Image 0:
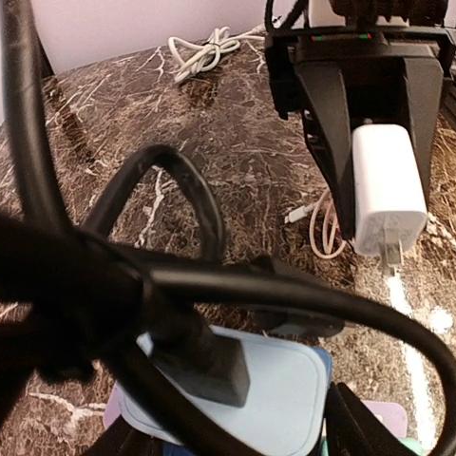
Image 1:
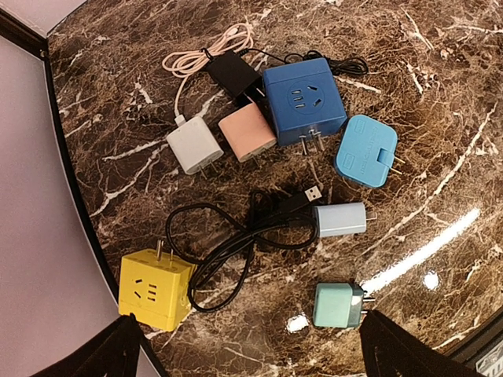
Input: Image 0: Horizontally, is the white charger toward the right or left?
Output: right
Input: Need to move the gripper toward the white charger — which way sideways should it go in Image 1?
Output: right
